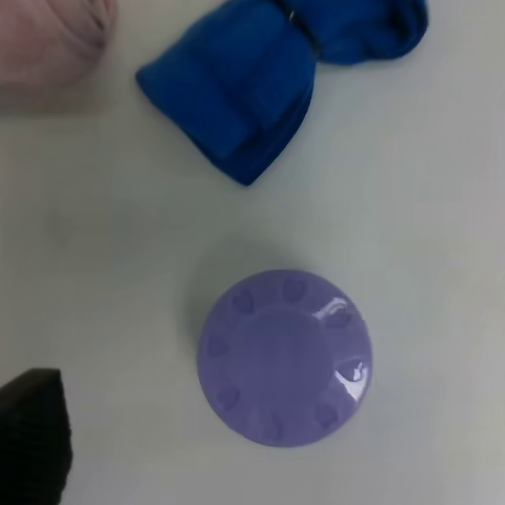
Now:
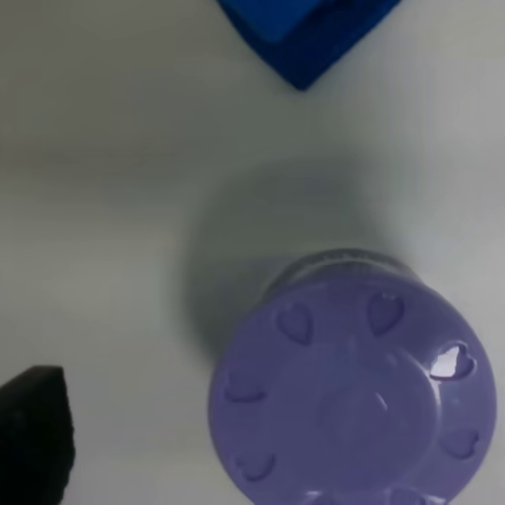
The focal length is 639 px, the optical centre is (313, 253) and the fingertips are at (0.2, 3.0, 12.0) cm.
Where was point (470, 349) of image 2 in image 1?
[348, 308]
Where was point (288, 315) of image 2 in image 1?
[239, 297]
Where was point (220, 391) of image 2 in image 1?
[204, 351]
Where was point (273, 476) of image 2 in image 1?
[238, 404]
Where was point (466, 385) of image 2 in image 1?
[348, 330]
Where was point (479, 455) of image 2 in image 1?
[364, 380]
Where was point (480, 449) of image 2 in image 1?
[364, 376]
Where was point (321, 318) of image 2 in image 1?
[258, 296]
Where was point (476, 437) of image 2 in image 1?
[359, 365]
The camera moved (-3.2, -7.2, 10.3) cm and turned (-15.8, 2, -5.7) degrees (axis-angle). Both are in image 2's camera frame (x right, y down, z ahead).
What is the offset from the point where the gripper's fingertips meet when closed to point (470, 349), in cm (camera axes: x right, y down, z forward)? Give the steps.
Match in image 1: (348, 308)
Lens distortion: small
Corrected for the turn = (348, 308) rotated by (15.8, -2, 5.7) degrees = (329, 133)
Parallax in y = 133 - 349 = -216 px
Pixels from centre = 133 - 253 = -120 px
Depth = (focal length * move down - pixels from centre * move ahead) / parallax = (639 * (-7.2) - (-120) * 10.3) / (-216) = (-4600.8 - (-1236)) / (-216) = -3364.8 / (-216) = 15.6 cm
Right of the camera = (x - centre x) * depth / focal length = (470 - 313) * 15.6 / 639 = 3.8 cm
Down from the camera = (y - centre y) * depth / focal length = (349 - 253) * 15.6 / 639 = 2.3 cm
Offset = (right, down, depth) - fingertips = (3.8, 2.3, 15.6) - (0.2, 3.0, 12.0) = (3.6, -0.7, 3.6) cm
If I closed now, would that point be between the fingertips? no
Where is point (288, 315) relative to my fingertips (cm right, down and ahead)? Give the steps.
Match in image 1: (239, 297)
Lens distortion: small
Corrected for the turn = (239, 297) rotated by (15.8, -2, 5.7) degrees = (219, 110)
Parallax in y = 110 - 315 = -205 px
Pixels from centre = 110 - 253 = -143 px
Depth = (focal length * move down - pixels from centre * move ahead) / parallax = (639 * (-7.2) - (-143) * 10.3) / (-205) = (-4600.8 - (-1472.9)) / (-205) = -3127.9 / (-205) = 15.3 cm
Right of the camera = (x - centre x) * depth / focal length = (288 - 313) * 15.3 / 639 = -0.6 cm
Down from the camera = (y - centre y) * depth / focal length = (315 - 253) * 15.3 / 639 = 1.5 cm
Offset = (right, down, depth) - fingertips = (-0.6, 1.5, 15.3) - (0.2, 3.0, 12.0) = (-0.8, -1.5, 3.3) cm
If I closed now, would that point be between the fingertips? no
